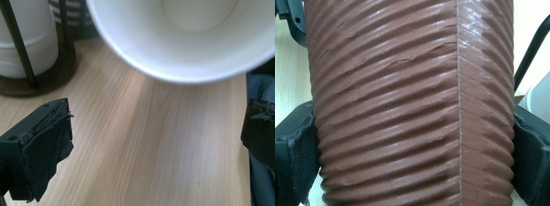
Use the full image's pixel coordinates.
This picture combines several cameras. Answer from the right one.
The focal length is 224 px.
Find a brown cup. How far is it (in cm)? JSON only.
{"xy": [411, 100], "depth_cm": 5.7}
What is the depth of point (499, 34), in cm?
6.1
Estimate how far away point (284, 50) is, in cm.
33.0
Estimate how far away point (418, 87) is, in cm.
5.6
